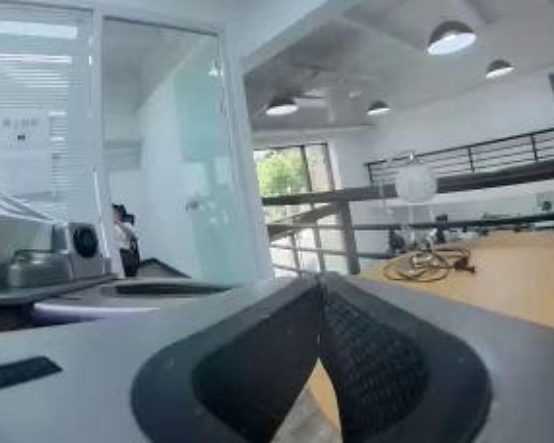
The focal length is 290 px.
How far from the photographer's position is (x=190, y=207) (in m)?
2.889

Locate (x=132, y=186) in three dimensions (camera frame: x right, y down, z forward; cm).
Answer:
(-194.8, -39.1, 384.7)

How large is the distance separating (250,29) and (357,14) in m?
2.527

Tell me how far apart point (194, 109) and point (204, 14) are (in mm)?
844

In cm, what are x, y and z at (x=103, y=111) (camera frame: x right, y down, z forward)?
(-108.9, -61.2, 161.6)

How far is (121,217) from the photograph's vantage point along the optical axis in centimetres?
354.6

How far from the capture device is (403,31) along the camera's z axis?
3981 mm

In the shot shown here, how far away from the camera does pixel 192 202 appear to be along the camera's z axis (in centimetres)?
283.2

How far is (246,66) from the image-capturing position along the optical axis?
7.397 feet

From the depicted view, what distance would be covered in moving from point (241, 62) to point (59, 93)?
53.54 inches

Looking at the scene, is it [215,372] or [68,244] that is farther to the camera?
[68,244]

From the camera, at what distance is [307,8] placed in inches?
60.32

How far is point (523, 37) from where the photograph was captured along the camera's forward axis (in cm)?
361.4

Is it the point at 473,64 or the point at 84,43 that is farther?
the point at 473,64

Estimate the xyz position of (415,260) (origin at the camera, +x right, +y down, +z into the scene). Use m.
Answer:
(0.464, 0.150, 0.960)

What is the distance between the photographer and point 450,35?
83.16 inches

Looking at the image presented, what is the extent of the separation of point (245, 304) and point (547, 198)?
22.677 ft

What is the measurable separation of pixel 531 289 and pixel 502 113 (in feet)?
19.608

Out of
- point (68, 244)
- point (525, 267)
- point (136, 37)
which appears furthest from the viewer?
point (136, 37)

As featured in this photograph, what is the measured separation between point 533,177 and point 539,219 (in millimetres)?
195

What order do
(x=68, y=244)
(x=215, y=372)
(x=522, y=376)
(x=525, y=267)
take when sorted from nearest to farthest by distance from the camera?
(x=522, y=376), (x=215, y=372), (x=68, y=244), (x=525, y=267)

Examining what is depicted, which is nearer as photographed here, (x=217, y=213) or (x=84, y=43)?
(x=84, y=43)

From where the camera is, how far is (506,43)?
388.5cm
